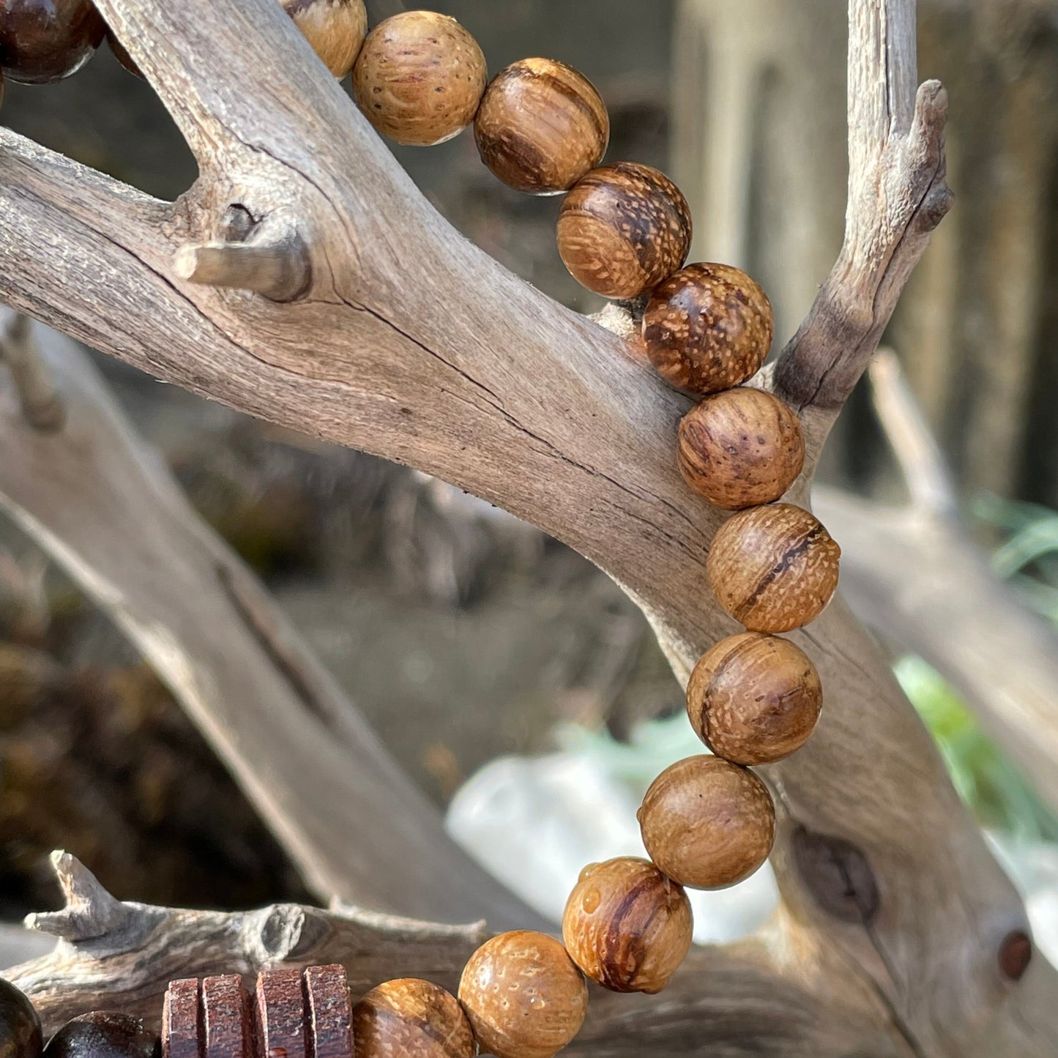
the small twig at pixel (x=911, y=437) camera depth: 15.6 cm.
the surface at (x=284, y=176) z distance from camera: 8.6 cm.
lens-to-light brown bead at pixel (x=706, y=822) distance: 9.5 cm.
viewer distance to the surface at (x=717, y=446): 9.4 cm.
the surface at (x=64, y=312) distance from viewpoint: 8.9 cm.
